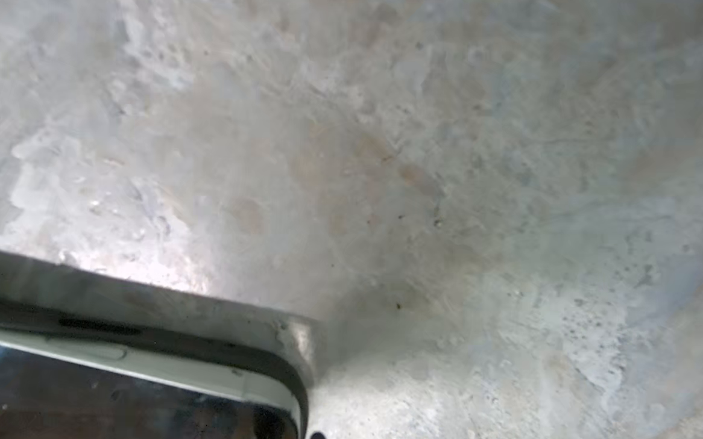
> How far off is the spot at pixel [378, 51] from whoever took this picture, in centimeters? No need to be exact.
8 cm
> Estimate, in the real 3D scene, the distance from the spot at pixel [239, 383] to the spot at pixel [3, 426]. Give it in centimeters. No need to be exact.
7 cm
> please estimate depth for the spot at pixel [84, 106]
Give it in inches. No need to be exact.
3 in
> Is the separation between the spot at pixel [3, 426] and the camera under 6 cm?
no
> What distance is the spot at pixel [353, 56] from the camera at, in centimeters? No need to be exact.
8 cm
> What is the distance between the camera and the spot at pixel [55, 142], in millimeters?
78 mm
